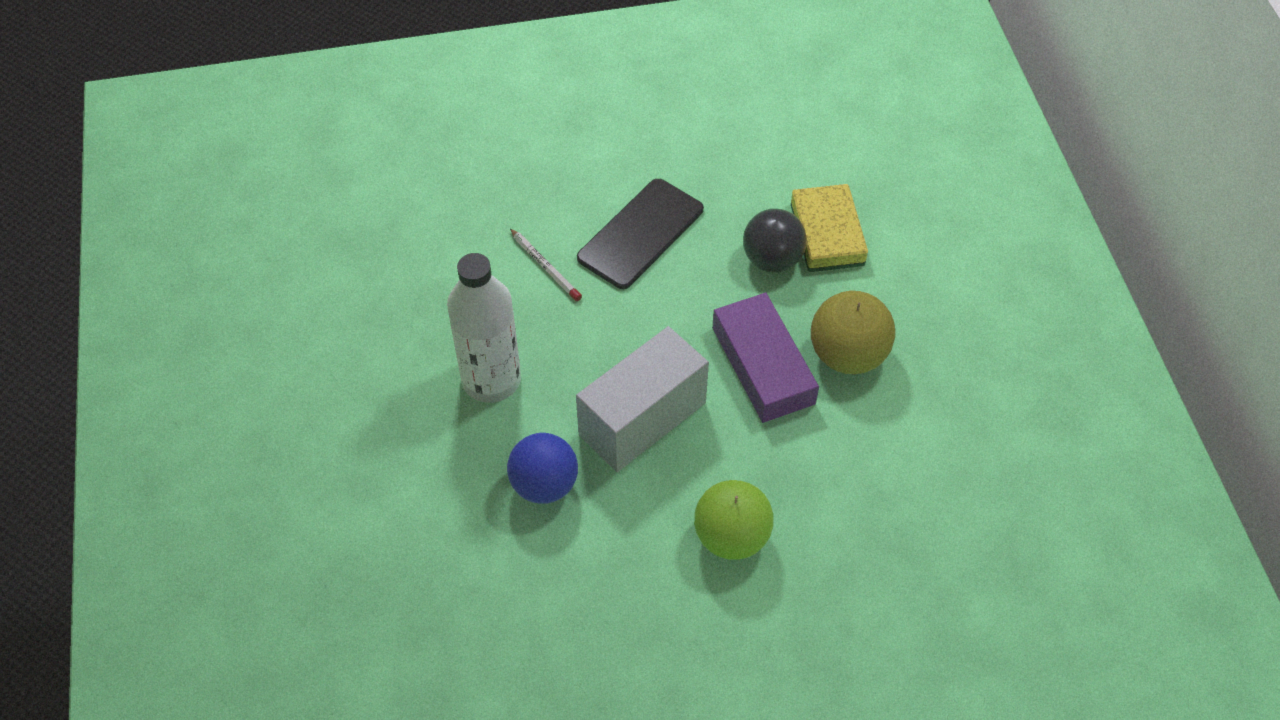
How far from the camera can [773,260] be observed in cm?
146.9

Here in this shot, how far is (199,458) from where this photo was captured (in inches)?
54.54

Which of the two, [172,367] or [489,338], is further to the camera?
[172,367]

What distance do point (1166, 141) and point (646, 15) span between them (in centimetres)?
62.4

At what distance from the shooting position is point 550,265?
1506mm

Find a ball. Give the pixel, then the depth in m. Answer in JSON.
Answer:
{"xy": [542, 468], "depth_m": 1.308}

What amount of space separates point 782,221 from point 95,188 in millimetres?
757

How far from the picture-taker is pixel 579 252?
1.516 metres

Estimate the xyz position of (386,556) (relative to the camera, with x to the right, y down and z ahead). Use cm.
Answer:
(-23.6, 18.3, 132.7)

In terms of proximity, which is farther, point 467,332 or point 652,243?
point 652,243

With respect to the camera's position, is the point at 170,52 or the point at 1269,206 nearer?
the point at 1269,206

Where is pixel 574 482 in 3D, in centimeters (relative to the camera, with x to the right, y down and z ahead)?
(-6.1, 11.5, 133.6)

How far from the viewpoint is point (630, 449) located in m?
1.362

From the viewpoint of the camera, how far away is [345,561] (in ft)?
4.344

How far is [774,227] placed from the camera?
1.462m

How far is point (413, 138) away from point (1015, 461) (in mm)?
750

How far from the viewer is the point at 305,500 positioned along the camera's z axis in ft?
4.461

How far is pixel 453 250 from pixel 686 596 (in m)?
0.469
